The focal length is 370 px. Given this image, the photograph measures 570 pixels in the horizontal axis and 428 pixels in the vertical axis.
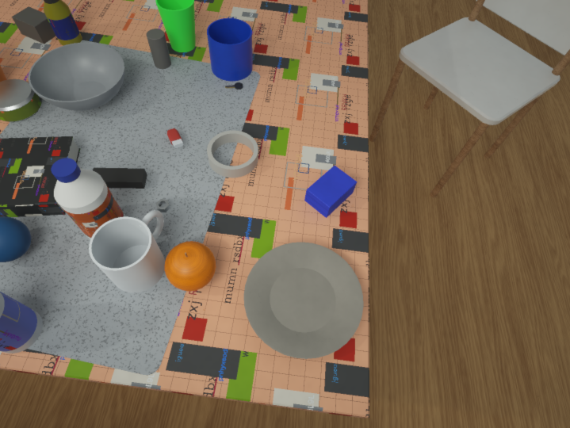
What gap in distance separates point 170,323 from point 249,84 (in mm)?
514

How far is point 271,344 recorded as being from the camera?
49.9cm

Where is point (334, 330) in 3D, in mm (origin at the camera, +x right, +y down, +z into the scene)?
(70, 166, 520)

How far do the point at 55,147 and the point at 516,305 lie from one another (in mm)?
1507

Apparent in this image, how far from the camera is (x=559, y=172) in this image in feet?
5.584

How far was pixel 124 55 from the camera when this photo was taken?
31.91 inches

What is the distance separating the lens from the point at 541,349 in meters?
1.276

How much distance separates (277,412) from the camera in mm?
1124

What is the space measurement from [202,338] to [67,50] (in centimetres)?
63.0

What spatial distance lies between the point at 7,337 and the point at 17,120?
434 mm

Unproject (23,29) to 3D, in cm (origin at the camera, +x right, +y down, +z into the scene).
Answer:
(-57.1, -40.2, 80.8)

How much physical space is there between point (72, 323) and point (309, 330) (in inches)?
13.09

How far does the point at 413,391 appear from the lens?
1.180 meters

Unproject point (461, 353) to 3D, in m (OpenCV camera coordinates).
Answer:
(0.602, 0.474, 1.252)

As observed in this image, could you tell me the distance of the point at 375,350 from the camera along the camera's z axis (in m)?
1.238

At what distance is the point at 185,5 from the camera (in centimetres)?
79.7

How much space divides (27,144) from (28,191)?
0.101 m

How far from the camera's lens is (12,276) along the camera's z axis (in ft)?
1.775
